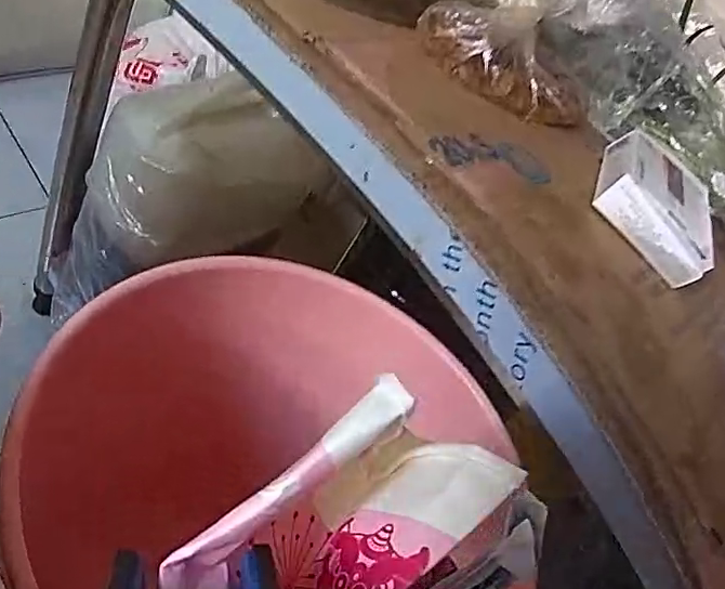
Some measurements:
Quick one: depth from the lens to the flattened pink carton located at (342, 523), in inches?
5 inches.
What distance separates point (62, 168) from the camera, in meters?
0.59 meters.
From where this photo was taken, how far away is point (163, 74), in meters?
0.79 meters.
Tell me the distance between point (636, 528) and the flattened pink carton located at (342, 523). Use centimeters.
19 centimeters.
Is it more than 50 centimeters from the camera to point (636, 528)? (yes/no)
No.
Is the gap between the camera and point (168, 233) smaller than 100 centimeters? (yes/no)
Yes.
